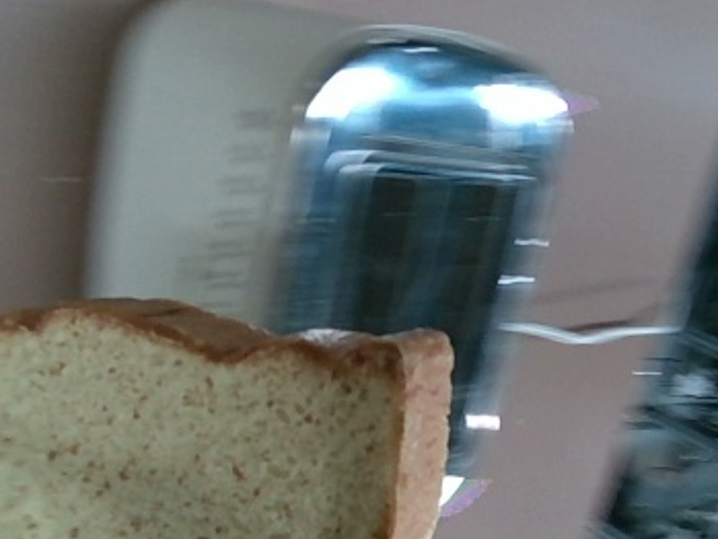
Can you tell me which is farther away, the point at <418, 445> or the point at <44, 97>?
the point at <44, 97>
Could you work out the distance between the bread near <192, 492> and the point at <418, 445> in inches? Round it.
approximately 2 in
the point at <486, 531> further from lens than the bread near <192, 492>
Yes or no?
yes
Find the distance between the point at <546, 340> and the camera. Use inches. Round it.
approximately 29 in
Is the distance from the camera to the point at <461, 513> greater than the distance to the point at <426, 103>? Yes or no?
yes
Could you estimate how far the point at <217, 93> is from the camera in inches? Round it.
approximately 13 in
